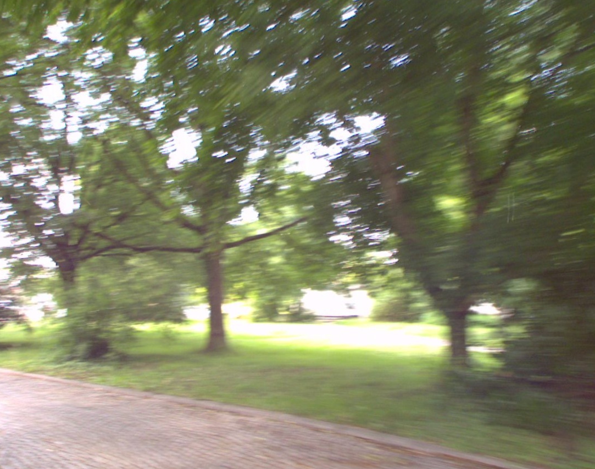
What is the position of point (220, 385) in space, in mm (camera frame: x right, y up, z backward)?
(-1367, -2571, -8816)

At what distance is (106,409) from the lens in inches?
284

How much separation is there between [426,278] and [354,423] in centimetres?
190

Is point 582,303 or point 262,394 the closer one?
point 582,303

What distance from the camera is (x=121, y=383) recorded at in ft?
30.5

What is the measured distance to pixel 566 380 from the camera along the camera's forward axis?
6.15m

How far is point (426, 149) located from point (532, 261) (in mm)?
2417

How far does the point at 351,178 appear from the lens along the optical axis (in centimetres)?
817

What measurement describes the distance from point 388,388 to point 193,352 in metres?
7.37

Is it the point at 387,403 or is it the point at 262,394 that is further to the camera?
the point at 262,394

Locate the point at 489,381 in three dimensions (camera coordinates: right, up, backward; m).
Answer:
(2.30, -1.80, -6.60)

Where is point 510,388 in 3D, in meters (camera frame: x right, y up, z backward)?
(2.41, -1.77, -6.25)

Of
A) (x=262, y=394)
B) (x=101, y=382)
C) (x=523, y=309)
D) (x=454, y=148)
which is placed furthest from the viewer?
(x=101, y=382)

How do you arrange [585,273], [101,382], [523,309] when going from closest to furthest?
[585,273] < [523,309] < [101,382]

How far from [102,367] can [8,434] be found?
18.3 ft

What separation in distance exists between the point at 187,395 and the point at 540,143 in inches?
232

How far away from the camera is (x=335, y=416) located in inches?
255

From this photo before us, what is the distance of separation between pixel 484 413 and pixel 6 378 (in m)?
9.14

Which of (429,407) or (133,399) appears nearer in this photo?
(429,407)

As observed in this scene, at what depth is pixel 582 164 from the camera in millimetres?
5083

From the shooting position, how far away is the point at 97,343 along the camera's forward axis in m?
12.4

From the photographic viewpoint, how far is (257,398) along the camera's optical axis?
774 cm

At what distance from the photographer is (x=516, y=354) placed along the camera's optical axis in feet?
20.1
